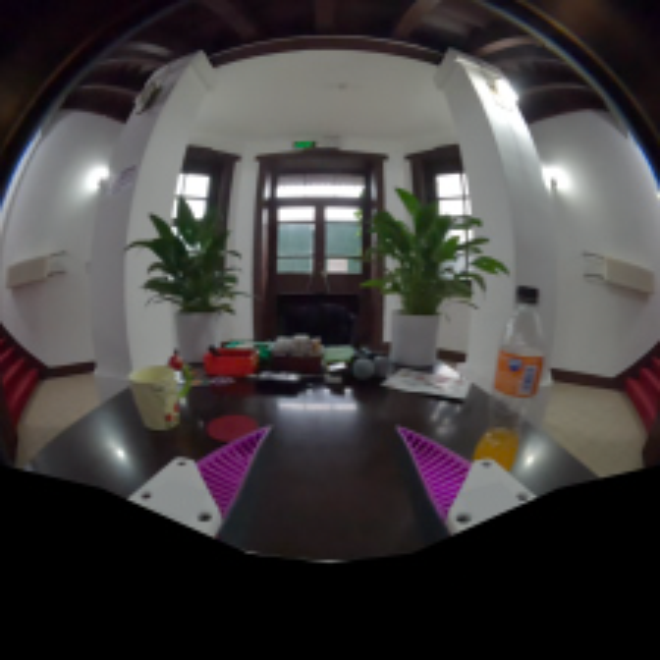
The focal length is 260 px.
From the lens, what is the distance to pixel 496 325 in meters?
1.228

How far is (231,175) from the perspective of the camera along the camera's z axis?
321.0cm

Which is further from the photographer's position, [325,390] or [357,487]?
[325,390]

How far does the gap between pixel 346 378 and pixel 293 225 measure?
3621 millimetres

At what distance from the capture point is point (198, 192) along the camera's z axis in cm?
320.7

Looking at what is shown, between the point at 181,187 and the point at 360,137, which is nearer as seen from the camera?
the point at 181,187

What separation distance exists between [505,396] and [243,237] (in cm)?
381.1

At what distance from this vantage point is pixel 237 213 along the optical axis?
11.101ft

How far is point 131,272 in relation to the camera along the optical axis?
41.98 inches

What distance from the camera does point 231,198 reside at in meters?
3.334

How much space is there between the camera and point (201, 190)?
3.232 m

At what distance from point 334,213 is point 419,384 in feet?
12.067

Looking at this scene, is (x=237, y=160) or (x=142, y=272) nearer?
(x=142, y=272)

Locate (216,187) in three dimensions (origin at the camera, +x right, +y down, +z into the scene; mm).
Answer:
(-1818, -2233, 3315)

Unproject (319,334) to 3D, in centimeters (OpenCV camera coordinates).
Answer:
(-5.5, 2.7, 118.2)

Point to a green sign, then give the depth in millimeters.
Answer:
(307,142), 3104 millimeters

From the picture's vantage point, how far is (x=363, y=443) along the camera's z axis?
14.13 inches

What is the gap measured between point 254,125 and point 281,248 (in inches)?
80.92
